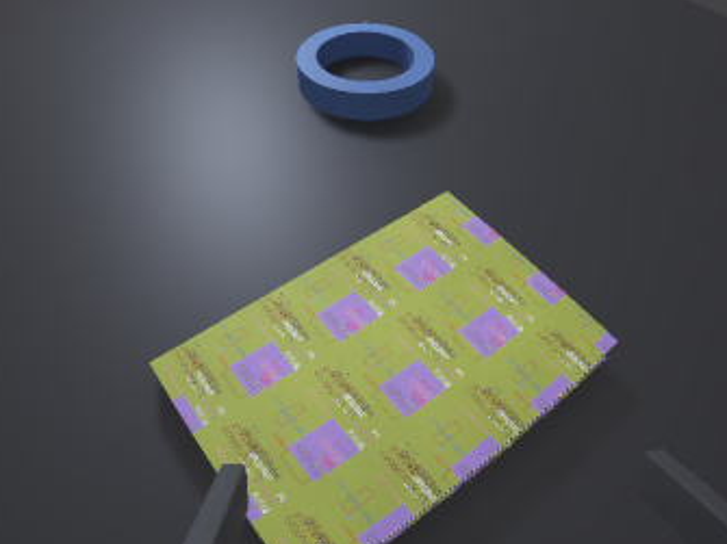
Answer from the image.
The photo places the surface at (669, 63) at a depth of 49.0 centimeters.
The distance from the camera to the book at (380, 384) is 26.6 centimeters.
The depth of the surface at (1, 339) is 29.4 centimeters.
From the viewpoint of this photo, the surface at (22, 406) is 26.9 centimeters away.
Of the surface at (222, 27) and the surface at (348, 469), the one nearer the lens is the surface at (348, 469).
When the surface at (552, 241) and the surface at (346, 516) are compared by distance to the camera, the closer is the surface at (346, 516).
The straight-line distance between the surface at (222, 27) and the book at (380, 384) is 39.4 centimeters.
